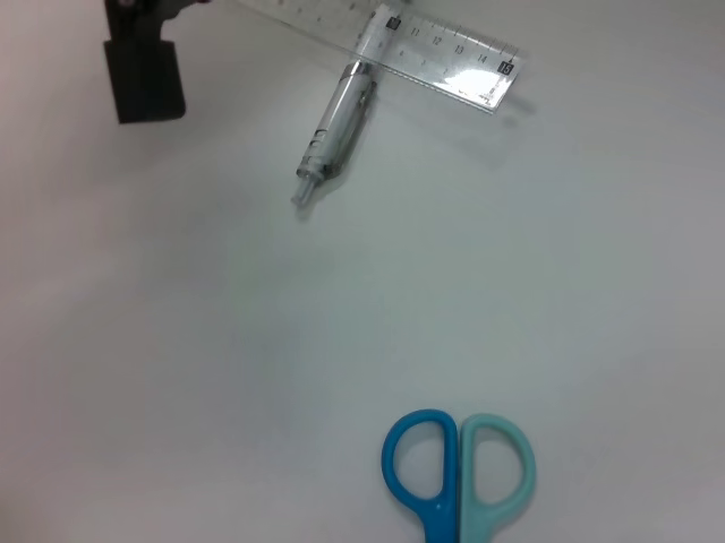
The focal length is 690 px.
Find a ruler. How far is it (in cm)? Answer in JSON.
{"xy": [471, 67], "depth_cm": 26.8}
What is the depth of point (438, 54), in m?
0.274
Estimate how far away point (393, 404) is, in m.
0.254
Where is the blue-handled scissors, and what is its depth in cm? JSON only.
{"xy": [454, 517], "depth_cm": 23.5}
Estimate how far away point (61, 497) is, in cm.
25.5
